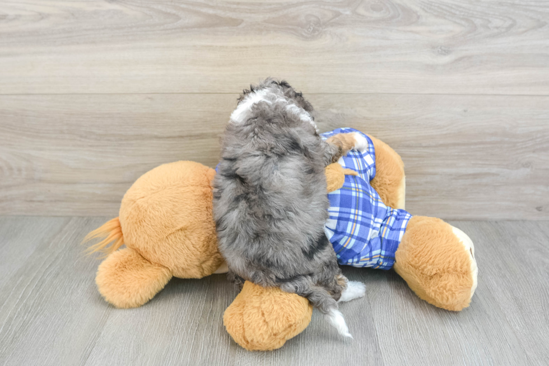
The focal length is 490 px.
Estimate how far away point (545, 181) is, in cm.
73.1
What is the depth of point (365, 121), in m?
0.698
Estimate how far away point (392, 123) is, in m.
0.698
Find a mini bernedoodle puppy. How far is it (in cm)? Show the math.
Pixel: (280, 199)
Opposite edges: (260, 83), (341, 334)
Apparent size = sqrt((341 - 260)**2 + (334 - 83)**2) = 264 px
Real size ~ 28.3 cm
Distance = focal length * real size / apparent size = 490 * 28.3 / 264 = 52.5 cm
